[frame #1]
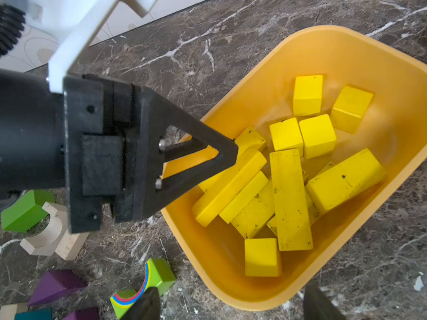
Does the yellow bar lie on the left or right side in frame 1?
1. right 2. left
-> 1
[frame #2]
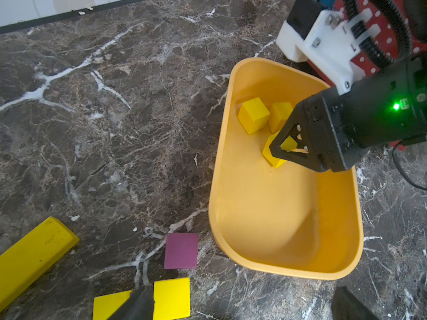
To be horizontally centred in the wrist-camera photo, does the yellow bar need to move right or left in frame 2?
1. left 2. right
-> 2
